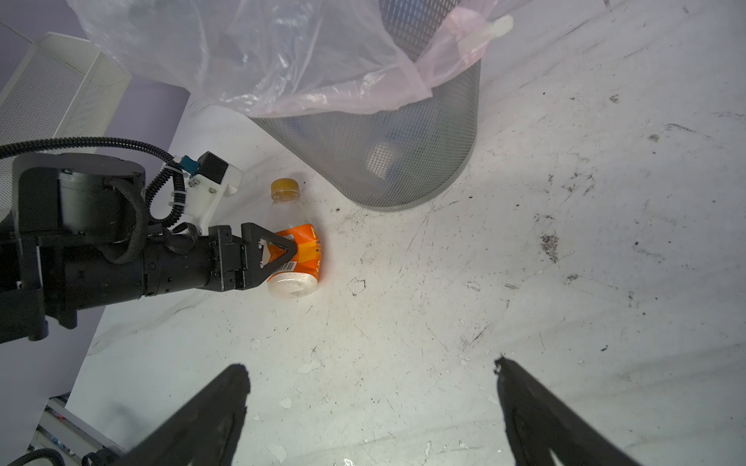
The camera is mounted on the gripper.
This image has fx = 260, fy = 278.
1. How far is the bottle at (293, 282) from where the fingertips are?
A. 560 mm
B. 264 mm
B
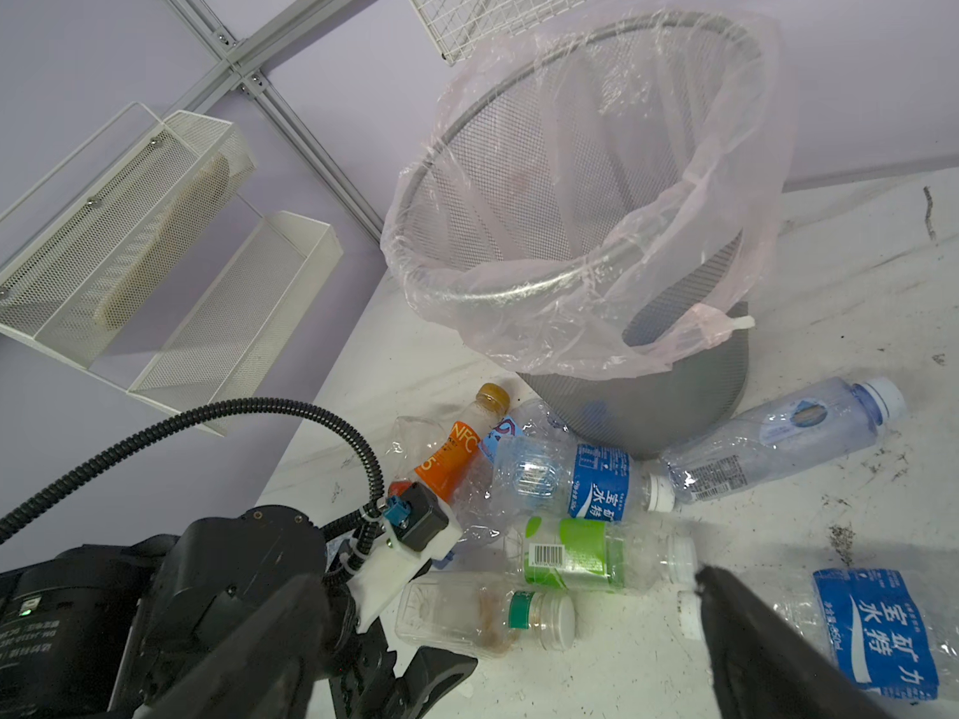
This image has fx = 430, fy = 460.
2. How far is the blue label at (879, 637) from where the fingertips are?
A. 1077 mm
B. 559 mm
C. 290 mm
C
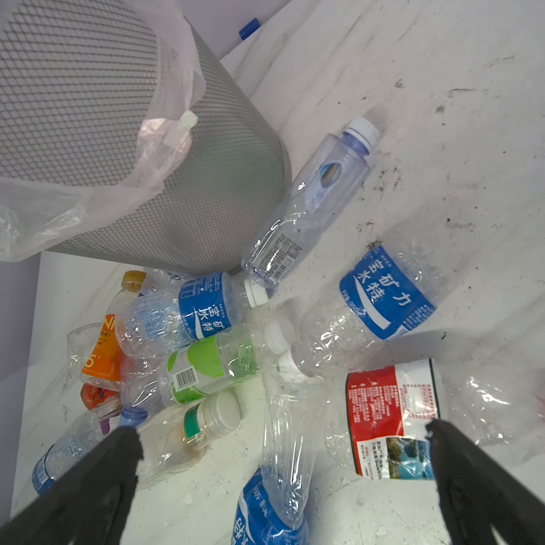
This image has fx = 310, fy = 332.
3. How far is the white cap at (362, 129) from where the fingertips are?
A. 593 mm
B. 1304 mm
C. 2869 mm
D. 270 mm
D
